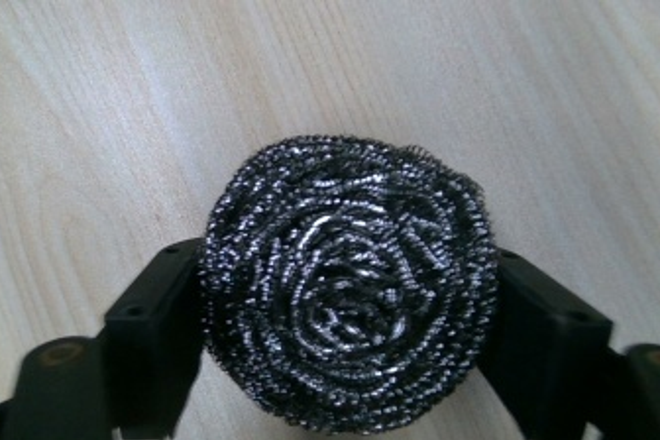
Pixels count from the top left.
Estimate the round steel-wool scourer's real width, not how big it looks in the image. A rough figure will do. Tell me briefly. In reality, the round steel-wool scourer is 5 centimetres wide.
Give the depth of the round steel-wool scourer relative to the camera. A rough figure will do. Tell me briefly. Along the camera's viewing axis, the round steel-wool scourer is 6 centimetres out.
